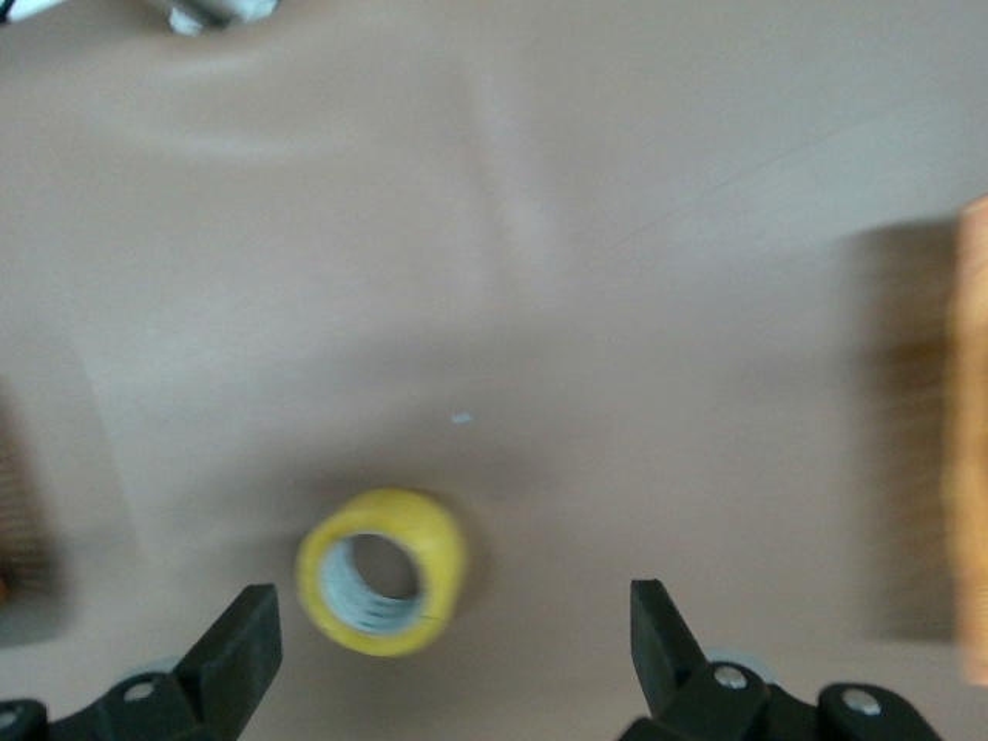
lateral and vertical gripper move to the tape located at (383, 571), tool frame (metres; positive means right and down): [-0.076, 0.131]
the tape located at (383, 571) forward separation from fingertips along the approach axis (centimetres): 29.1
